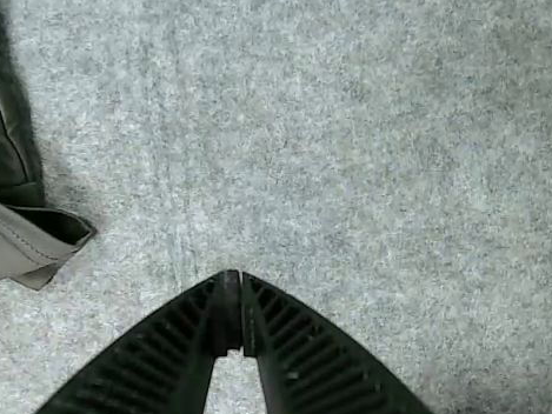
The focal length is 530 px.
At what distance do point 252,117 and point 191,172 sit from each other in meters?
0.04

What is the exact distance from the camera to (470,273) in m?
0.25

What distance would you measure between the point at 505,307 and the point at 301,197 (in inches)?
4.13

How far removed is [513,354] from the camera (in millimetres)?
250

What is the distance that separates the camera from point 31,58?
25.0 cm

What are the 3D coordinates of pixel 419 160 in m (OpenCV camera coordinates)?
(0.064, -0.021, 0.243)

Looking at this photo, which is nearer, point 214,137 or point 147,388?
point 147,388

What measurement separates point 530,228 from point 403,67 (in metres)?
0.09

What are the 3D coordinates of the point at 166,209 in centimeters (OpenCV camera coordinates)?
(-5.3, 0.1, 25.6)

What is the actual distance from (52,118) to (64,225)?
0.05 metres

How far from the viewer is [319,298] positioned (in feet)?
0.84

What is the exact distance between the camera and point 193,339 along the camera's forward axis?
0.11m

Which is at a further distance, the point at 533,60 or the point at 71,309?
the point at 71,309

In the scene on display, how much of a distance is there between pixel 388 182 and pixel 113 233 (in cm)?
13.4

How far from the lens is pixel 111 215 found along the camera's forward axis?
25.9cm

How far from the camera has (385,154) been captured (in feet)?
0.80

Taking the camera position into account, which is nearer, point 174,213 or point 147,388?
point 147,388

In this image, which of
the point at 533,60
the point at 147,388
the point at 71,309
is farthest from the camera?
the point at 71,309

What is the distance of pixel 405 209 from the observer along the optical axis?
0.808 feet

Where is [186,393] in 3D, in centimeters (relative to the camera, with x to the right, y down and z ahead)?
(-1.6, 3.3, 9.6)

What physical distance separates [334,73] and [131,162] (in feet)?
0.34

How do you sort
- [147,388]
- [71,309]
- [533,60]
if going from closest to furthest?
1. [147,388]
2. [533,60]
3. [71,309]

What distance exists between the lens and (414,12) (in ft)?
0.77
